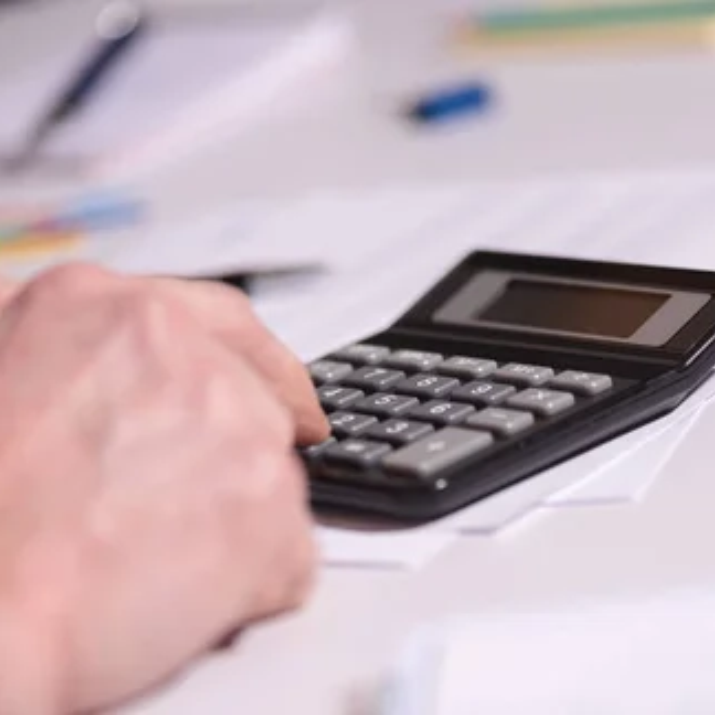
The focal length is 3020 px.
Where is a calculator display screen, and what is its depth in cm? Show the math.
Location: (572, 307)
Edges: (444, 303), (696, 314)
Size in the image = √((696 - 444)² + (314 - 303)²) = 252 px
Actual size ≈ 7.3 cm
Depth = focal length · actual size / size in the image = 3020 · 7.3 / 252 = 87.5 cm
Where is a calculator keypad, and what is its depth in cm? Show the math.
Location: (431, 407)
Edges: (303, 451), (614, 385)
Size in the image = √((614 - 303)² + (451 - 385)²) = 318 px
Actual size ≈ 8.7 cm
Depth = focal length · actual size / size in the image = 3020 · 8.7 / 318 = 82.6 cm
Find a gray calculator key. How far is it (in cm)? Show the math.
Location: (438, 453)
Edges: (385, 466), (493, 438)
Size in the image = √((493 - 385)² + (466 - 438)²) = 112 px
Actual size ≈ 2.9 cm
Depth = focal length · actual size / size in the image = 3020 · 2.9 / 112 = 78.2 cm
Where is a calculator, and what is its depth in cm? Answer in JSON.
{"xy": [517, 376], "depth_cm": 83.5}
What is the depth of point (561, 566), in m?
0.764
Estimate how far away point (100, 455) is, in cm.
75.1
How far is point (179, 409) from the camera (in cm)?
76.6
